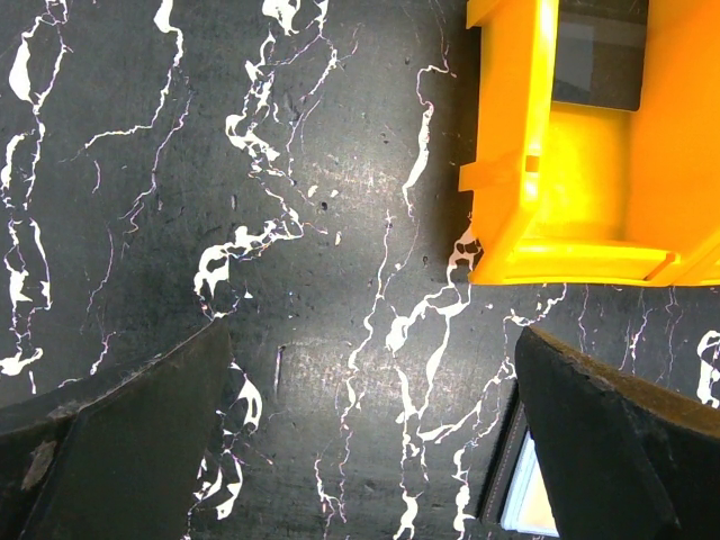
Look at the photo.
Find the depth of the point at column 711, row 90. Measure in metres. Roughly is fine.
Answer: 0.23
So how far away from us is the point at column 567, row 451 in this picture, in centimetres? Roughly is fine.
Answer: 11
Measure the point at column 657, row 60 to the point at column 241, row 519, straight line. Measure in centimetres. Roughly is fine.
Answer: 34
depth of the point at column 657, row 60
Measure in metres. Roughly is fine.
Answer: 0.26
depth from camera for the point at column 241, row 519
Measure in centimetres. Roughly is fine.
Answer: 27
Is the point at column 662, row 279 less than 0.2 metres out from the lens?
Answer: no
